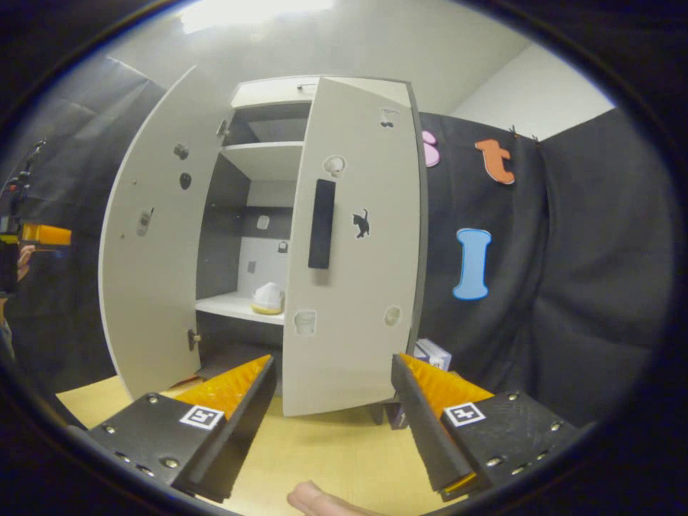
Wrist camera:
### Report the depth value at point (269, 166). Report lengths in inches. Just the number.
23.7

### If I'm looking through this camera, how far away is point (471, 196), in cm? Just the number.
75.5

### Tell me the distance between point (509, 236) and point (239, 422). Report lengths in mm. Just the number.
1001

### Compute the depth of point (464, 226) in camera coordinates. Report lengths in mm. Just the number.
750

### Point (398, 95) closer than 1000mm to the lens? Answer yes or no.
Yes

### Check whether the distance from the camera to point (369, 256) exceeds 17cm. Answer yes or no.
Yes

